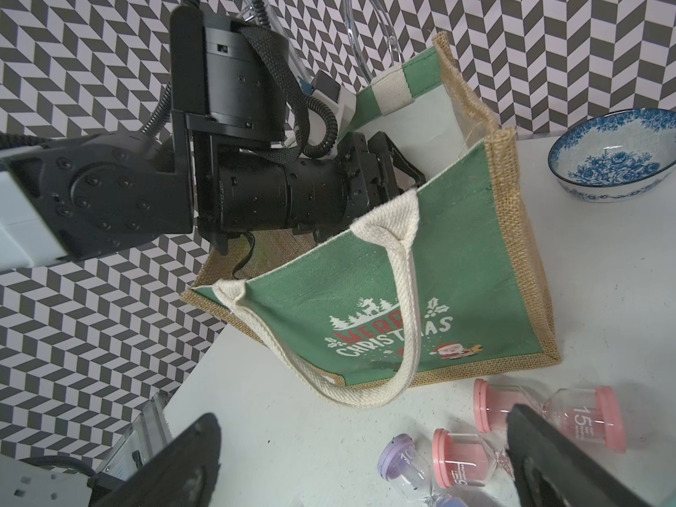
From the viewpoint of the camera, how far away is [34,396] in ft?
1.65

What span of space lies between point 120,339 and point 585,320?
0.75 meters

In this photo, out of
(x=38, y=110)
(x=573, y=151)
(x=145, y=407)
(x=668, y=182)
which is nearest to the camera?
(x=668, y=182)

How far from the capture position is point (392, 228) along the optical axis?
0.487 ft

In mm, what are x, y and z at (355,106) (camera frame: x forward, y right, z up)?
(300, 20, 143)

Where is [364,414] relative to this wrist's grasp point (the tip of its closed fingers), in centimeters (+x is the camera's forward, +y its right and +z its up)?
(24.7, 3.0, -13.2)

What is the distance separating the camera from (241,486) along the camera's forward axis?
370 millimetres

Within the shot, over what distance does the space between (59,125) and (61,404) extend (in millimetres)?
461

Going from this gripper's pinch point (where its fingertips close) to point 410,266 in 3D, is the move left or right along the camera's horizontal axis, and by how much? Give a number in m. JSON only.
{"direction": "right", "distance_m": 0.038}

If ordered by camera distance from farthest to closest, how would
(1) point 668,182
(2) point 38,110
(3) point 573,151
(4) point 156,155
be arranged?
(2) point 38,110 → (3) point 573,151 → (1) point 668,182 → (4) point 156,155

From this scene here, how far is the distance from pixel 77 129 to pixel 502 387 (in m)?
0.71

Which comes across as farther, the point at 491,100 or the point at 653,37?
the point at 491,100

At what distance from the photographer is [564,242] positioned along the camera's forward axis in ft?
1.10

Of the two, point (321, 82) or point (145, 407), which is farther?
point (145, 407)

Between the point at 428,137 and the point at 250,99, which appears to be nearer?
the point at 250,99

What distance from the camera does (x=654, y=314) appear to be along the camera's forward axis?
249mm

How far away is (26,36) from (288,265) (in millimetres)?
589

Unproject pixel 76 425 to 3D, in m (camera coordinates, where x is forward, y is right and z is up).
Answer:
(0.545, -0.504, -0.310)

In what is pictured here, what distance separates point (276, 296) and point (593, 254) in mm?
351

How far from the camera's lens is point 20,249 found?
175 mm

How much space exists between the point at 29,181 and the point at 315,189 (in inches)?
6.89

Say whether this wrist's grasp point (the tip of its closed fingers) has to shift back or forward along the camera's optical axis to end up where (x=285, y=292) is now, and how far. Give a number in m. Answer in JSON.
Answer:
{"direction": "forward", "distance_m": 0.094}

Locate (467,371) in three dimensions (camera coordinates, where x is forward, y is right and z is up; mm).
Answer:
(300, 142, -120)

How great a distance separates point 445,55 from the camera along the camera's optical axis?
9.28 inches

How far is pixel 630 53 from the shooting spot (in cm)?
35.0

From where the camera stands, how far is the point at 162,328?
0.61 meters

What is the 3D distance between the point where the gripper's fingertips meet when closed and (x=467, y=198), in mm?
120
